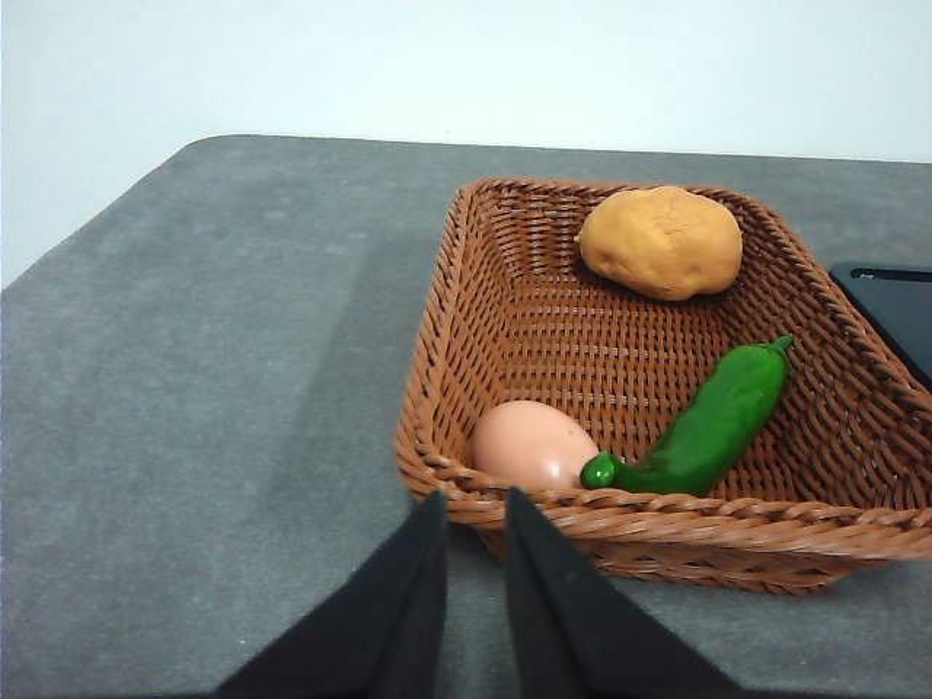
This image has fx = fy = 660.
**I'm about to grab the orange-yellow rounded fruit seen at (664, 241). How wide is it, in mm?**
63 millimeters

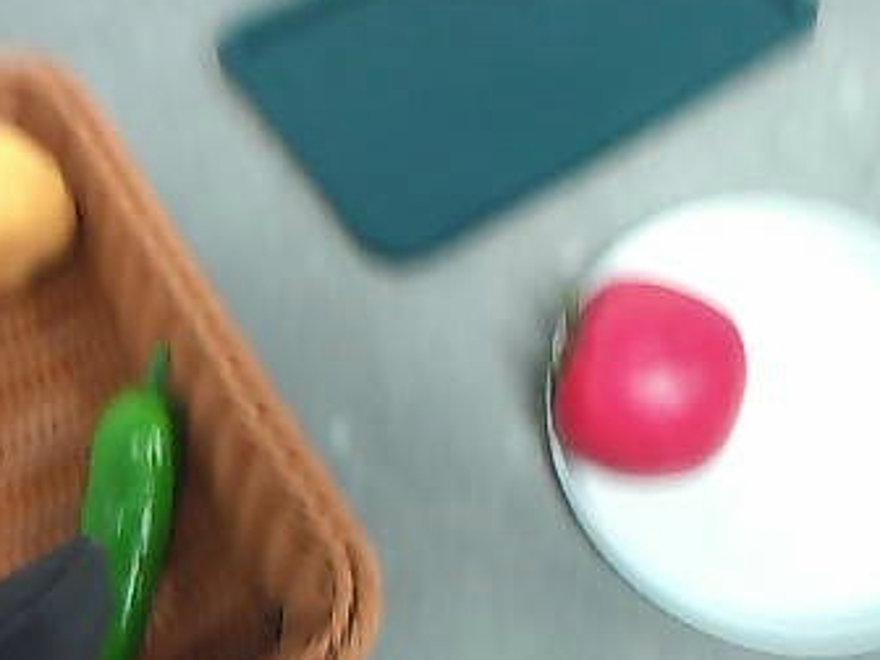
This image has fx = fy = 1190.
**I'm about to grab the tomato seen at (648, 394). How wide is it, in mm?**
67 millimeters

